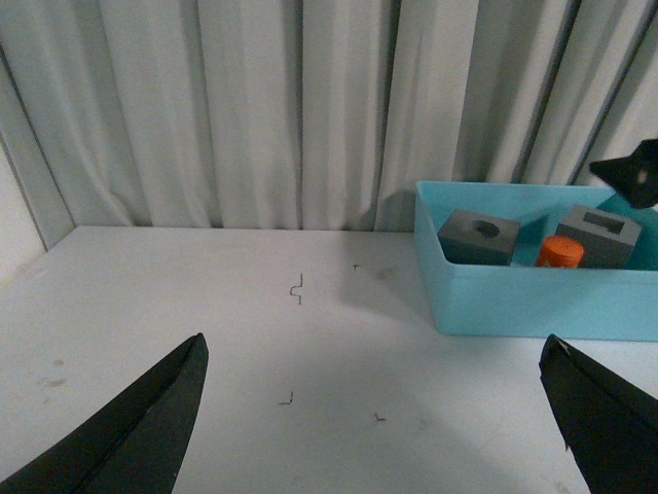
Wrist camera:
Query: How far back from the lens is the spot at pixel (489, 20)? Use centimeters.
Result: ~51.9 centimeters
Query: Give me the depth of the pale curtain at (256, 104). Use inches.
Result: ~22.3 inches
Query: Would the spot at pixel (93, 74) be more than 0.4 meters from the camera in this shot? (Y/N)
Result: Y
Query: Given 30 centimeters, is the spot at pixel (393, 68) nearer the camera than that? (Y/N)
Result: N
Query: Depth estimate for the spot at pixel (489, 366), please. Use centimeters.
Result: ~44.3 centimeters
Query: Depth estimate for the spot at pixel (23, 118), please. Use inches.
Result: ~22.6 inches
